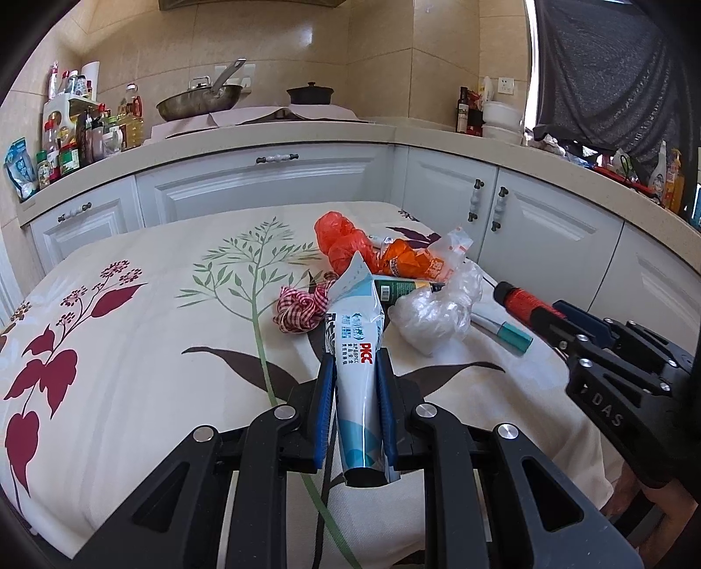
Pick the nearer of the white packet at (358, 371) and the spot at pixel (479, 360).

the white packet at (358, 371)

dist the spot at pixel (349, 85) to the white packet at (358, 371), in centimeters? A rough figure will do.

144 centimeters

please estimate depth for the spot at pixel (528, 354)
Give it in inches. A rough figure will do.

8 inches

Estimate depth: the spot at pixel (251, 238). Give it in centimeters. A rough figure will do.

36 centimeters

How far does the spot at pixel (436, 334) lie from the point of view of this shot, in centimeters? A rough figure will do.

18 centimeters

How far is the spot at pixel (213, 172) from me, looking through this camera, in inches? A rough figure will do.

23 inches

